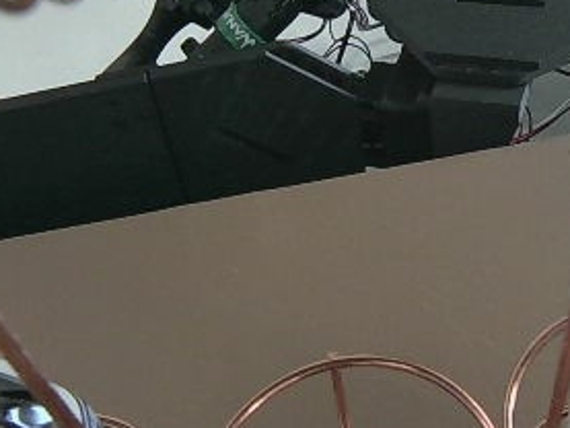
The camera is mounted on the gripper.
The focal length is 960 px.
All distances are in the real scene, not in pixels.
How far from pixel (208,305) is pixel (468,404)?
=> Approx. 0.198 m.
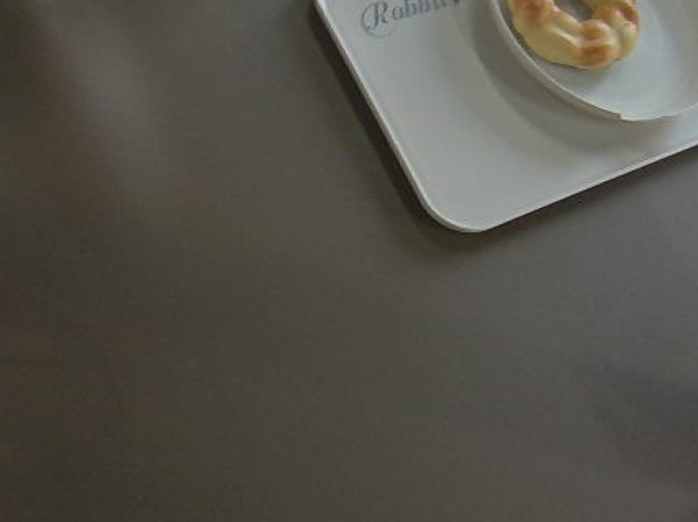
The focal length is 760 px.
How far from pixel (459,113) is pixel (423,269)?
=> Approx. 0.118 m.
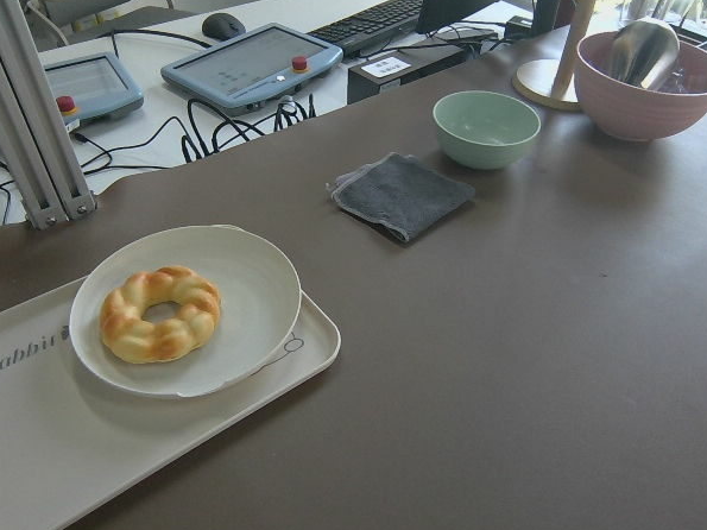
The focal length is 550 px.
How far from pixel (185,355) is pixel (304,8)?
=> Approx. 1.120 m.
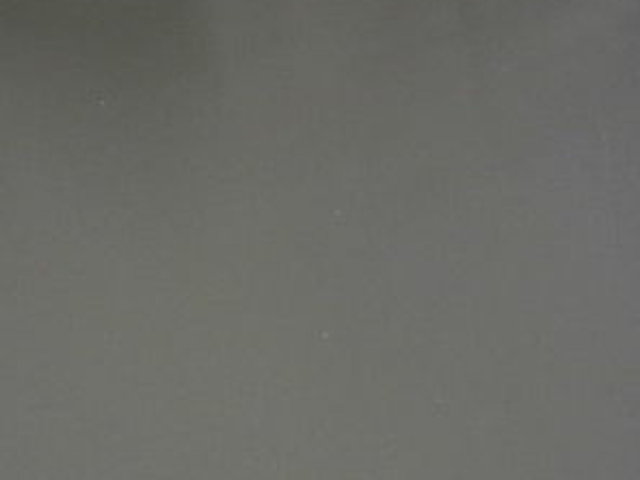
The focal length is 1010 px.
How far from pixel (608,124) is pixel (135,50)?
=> Approx. 0.186 m.
